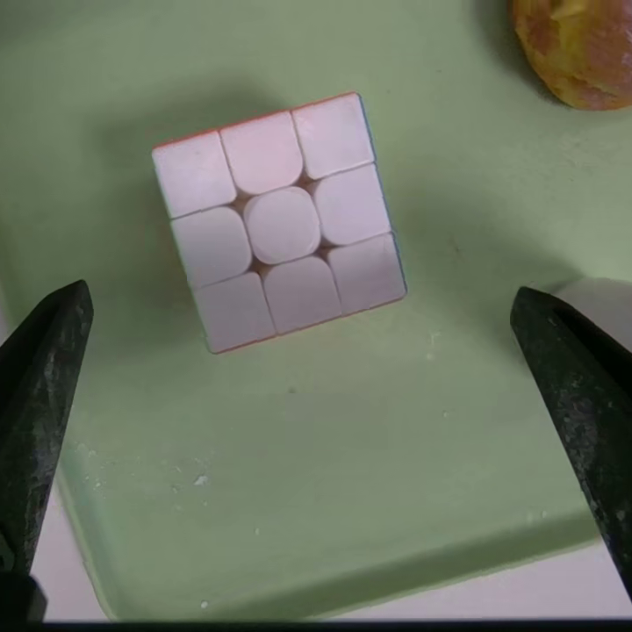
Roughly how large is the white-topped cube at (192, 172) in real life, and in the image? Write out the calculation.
Actual size ≈ 1.8 cm
Endpoints: (183, 140), (204, 209)
Size in pixels = √((204 − 183)² + (209 − 140)²) = 72 px
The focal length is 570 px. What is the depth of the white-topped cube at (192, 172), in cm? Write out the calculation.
Distance from the camera = focal length × actual size / size in pixels = 570 × 1.8 / 72 = 14.2 cm
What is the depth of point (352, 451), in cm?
21.8
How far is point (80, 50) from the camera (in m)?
0.189
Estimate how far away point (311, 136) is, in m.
0.143
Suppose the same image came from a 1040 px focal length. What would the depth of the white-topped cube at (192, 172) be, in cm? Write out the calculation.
Distance from the camera = focal length × actual size / size in pixels = 1040 × 1.8 / 72 = 26.0 cm
